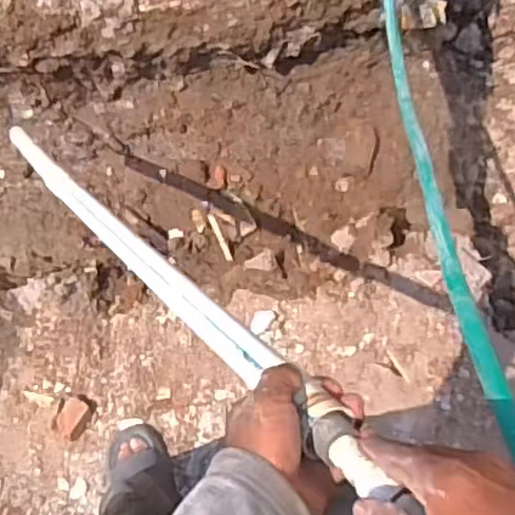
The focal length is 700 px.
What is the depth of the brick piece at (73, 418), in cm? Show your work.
Opposite edges: (83, 396), (63, 439)
Actual size: about 8.5 cm
Size in the image = sqrt((83 - 63)^2 + (439 - 396)^2) = 47 px
Distance from the camera = focal length * actual size / size in the image = 700 * 8.5 / 47 = 126.6 cm
